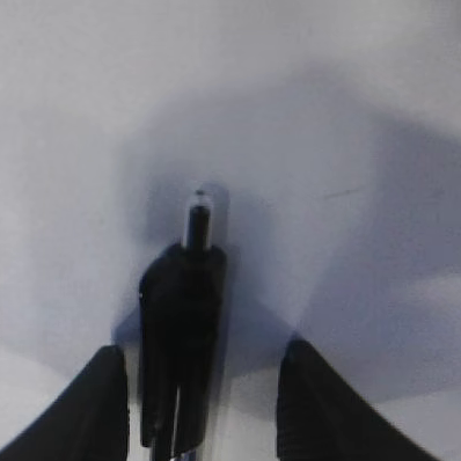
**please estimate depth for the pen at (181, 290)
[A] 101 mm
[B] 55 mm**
[A]

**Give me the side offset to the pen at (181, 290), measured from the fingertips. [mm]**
3 mm left.

